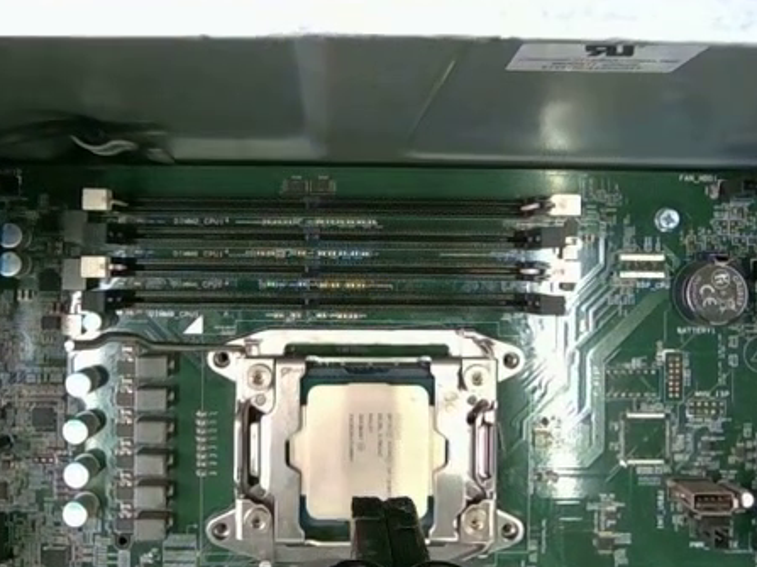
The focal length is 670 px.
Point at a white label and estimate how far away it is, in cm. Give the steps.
Pixel: (537, 56)
Edges: (513, 57), (691, 57)
Apparent size = 691 - 513 = 178 px
Physical size: about 3.0 cm
Distance from the camera = focal length * physical size / apparent size = 670 * 3.0 / 178 = 11.3 cm
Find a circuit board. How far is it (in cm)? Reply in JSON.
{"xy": [635, 395], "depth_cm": 22.0}
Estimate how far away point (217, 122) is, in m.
0.18
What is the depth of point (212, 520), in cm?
21.6
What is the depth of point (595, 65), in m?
0.12
